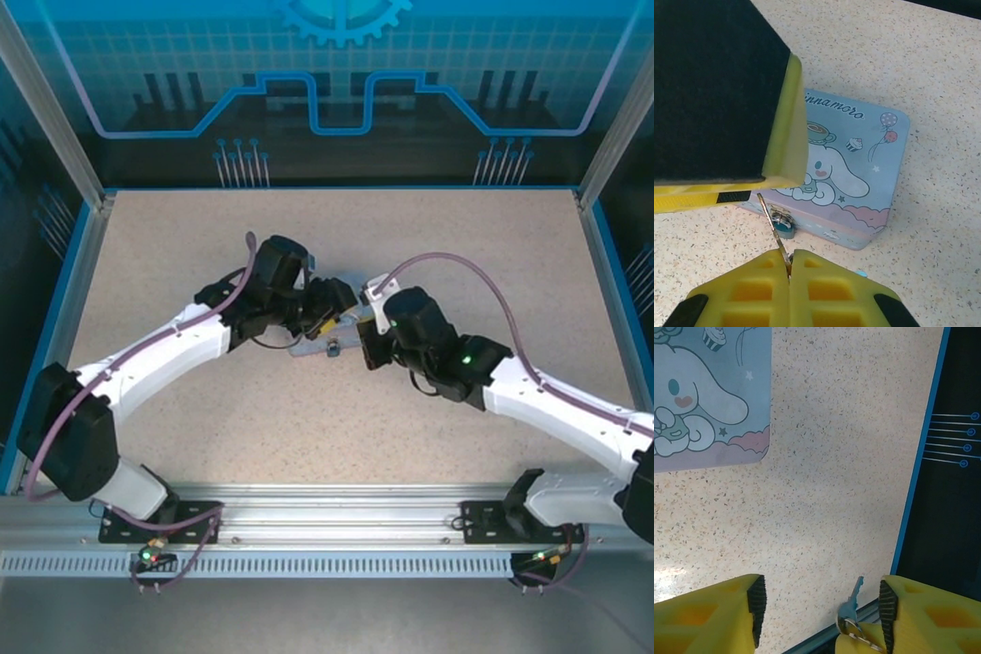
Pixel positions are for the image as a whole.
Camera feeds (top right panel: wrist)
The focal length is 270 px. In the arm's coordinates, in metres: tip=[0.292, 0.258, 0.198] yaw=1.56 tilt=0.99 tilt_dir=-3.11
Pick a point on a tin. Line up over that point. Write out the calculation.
Tin: at (866, 184)
Going straight down, the gripper lands at: (803, 300)
Offset right in the image ≈ 0.059 m
Offset up in the image ≈ 0.084 m
Image right, in the arm's axes = (cos(yaw), sin(yaw)) = (cos(1.56), sin(1.56)) = (0.011, 1.000)
Image up, in the arm's axes = (-sin(yaw), cos(yaw)) = (-1.000, 0.011)
Move = offset right · image right + offset up · image up = 0.059 · (0.011, 1.000) + 0.084 · (-1.000, 0.011) = (-0.083, 0.060) m
New position = tip + move = (0.292, 0.258) + (-0.083, 0.060) = (0.209, 0.318) m
Length of the move = √((-0.083)² + 0.060²) = 0.102 m
Already lined up (within 0.02 m)? 0.102 ≥ 0.02, so no
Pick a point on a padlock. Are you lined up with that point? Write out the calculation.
Padlock: at (784, 226)
Going straight down, the gripper lands at: (803, 300)
Offset right in the image ≈ -0.015 m
Offset up in the image ≈ 0.064 m
Image right, in the arm's axes = (cos(yaw), sin(yaw)) = (cos(1.56), sin(1.56)) = (0.011, 1.000)
Image up, in the arm's axes = (-sin(yaw), cos(yaw)) = (-1.000, 0.011)
Move = offset right · image right + offset up · image up = -0.015 · (0.011, 1.000) + 0.064 · (-1.000, 0.011) = (-0.064, -0.014) m
New position = tip + move = (0.292, 0.258) + (-0.064, -0.014) = (0.228, 0.244) m
Length of the move = √((-0.064)² + (-0.014)²) = 0.066 m
Lined up (within 0.02 m)? 0.066 ≥ 0.02, so no
